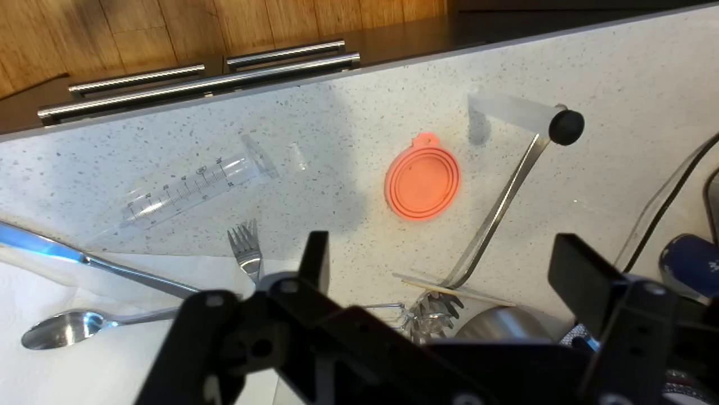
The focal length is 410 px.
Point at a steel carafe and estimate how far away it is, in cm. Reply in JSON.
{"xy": [502, 323], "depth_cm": 58.9}
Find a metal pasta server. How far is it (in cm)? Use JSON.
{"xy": [502, 208], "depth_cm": 53.1}
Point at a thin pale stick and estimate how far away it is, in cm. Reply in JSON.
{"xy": [459, 293], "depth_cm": 54.5}
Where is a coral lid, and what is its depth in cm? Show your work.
Pixel: (423, 180)
Edge pixels: (393, 212), (449, 152)
Size in the image = sqrt((449 - 393)**2 + (212 - 152)**2) = 82 px
Real size ~ 9.3 cm
Distance from the camera = focal length * real size / size in the image = 410 * 9.3 / 82 = 46.5 cm
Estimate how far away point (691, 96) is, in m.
0.54
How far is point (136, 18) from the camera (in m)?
1.08
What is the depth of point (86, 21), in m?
1.05
